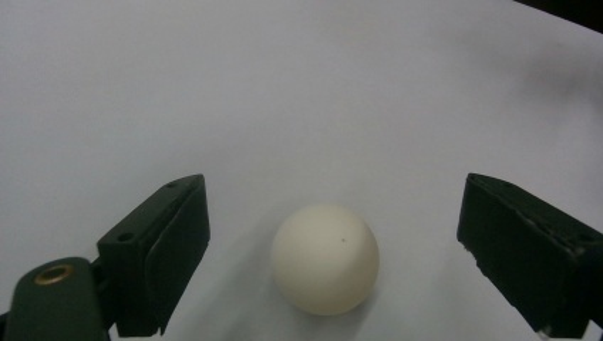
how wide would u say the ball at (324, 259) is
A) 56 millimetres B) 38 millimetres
B)
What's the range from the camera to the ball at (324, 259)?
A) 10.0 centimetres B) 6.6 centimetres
A)
